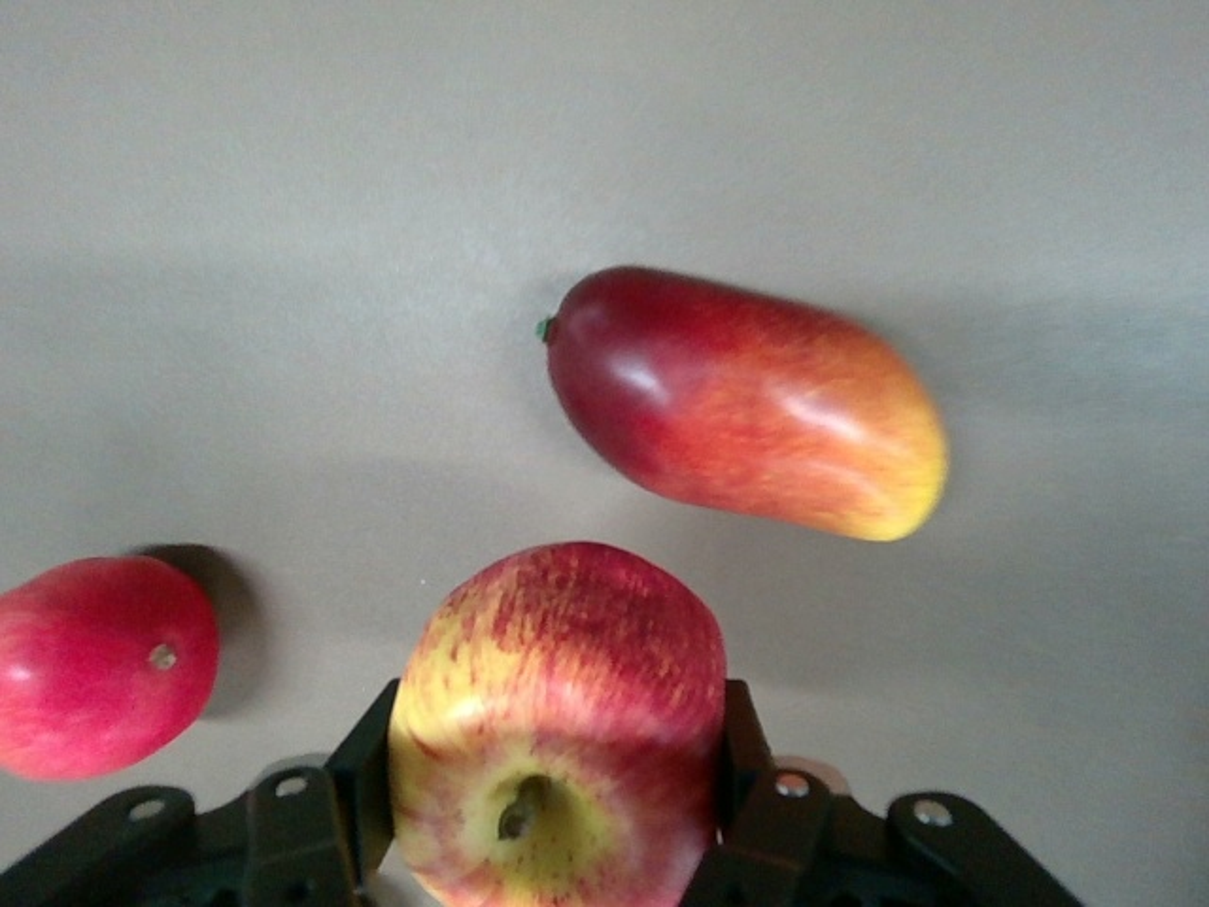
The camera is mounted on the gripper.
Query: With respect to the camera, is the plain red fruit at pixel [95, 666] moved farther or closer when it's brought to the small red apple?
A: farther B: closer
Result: B
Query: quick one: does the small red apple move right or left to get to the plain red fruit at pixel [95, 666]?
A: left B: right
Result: A
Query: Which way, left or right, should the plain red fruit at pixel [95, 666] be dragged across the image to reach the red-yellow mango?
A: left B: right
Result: B
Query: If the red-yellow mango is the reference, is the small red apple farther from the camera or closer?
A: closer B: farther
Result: A
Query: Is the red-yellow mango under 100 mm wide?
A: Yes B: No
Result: A
